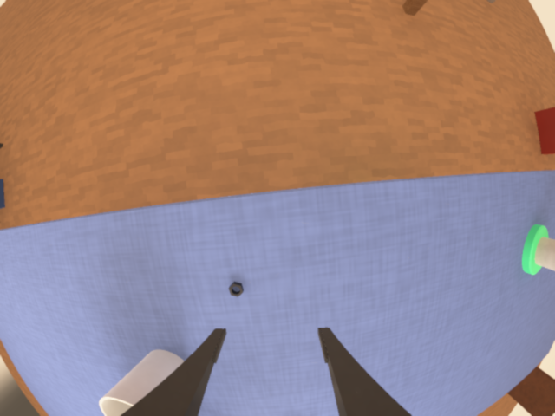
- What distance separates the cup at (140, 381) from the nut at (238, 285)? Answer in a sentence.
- I get 5.9 inches.
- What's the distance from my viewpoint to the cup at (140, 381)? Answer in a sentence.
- It's 6.2 inches away.
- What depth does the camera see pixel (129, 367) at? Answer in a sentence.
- That's 9.0 inches.
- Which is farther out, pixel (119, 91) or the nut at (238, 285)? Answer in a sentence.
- Pixel (119, 91) sits farther back.
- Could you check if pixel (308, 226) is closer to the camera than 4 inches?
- no
